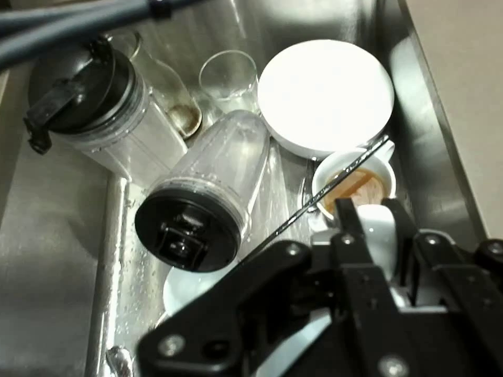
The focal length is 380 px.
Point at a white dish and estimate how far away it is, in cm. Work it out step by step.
Location: (325, 93)
Opposite edges: (264, 116), (388, 75)
Size in the image = sqrt((388 - 264)^2 + (116 - 75)^2) = 131 px
True size: about 15.8 cm
Depth = focal length * true size / size in the image = 380 * 15.8 / 131 = 45.8 cm
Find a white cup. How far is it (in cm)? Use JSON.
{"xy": [339, 158], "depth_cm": 43.2}
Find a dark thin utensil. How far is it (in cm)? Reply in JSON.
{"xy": [372, 150], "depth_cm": 41.6}
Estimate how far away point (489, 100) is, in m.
0.294
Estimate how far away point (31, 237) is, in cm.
37.3
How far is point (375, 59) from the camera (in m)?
0.475
